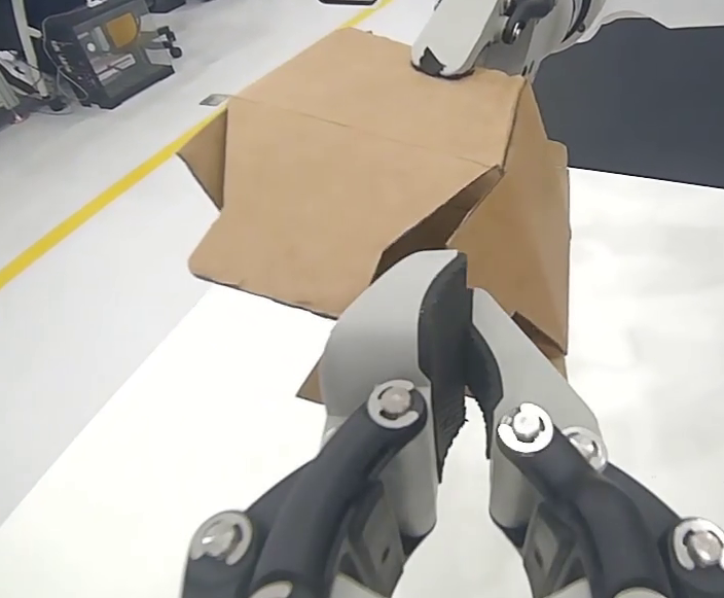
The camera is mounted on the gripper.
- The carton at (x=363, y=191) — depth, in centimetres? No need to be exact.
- 13 cm
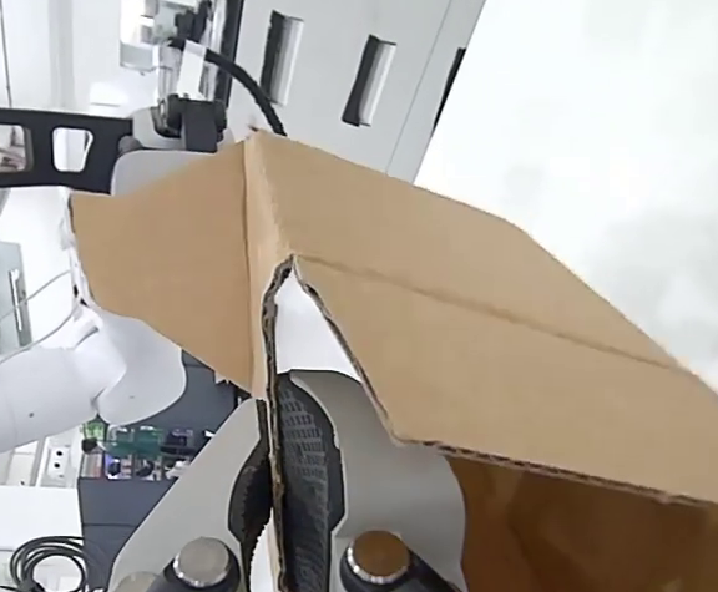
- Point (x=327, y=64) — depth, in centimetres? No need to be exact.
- 85 cm
